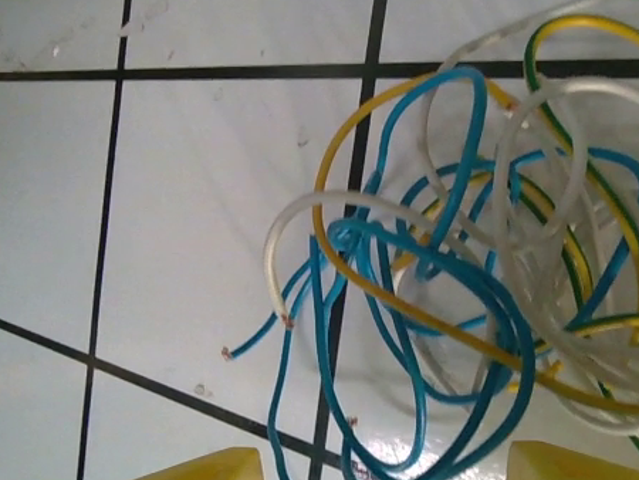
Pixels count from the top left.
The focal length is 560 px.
Estimate the camera's range to the spot at pixel (44, 112). (in cm)
Answer: 22.6
Range to the spot at pixel (290, 198)? (in cm)
Answer: 15.6
Of the spot at pixel (294, 467) and the white tiled tabletop @ (44, 162), which lies nearer to the camera?
Answer: spot at pixel (294, 467)
What is the distance between the camera and the spot at pixel (523, 7)? (in cm)
Answer: 12.1
